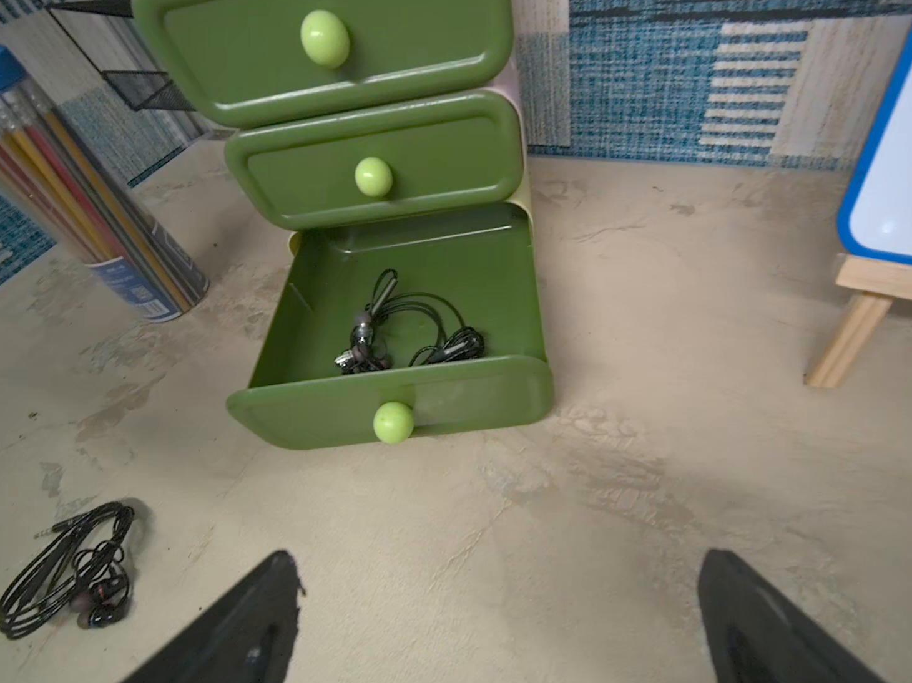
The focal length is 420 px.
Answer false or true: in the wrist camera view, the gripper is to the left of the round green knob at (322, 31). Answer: false
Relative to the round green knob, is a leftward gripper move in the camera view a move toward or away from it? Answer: toward
